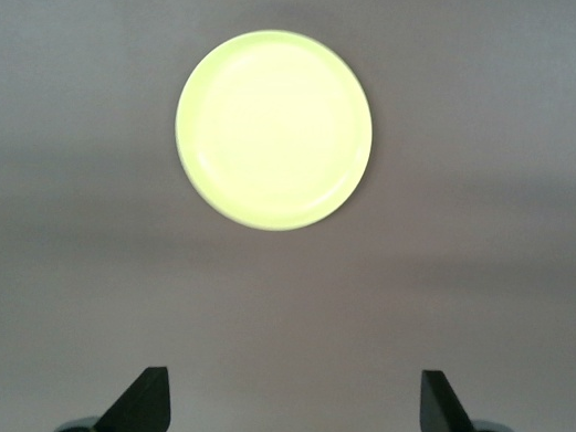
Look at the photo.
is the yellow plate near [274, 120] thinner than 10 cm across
no

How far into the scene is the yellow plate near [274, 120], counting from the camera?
40.9 cm or so.

